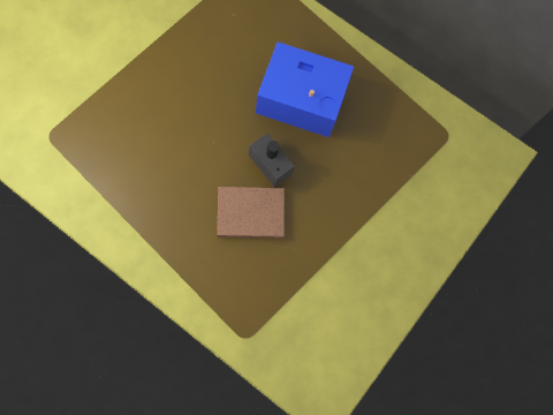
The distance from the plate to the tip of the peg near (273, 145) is 3 cm.
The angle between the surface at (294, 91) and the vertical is 90 degrees.
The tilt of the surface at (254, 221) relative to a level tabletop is 0 degrees.
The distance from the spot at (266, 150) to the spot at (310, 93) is 10 cm.
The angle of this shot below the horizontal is 74 degrees.
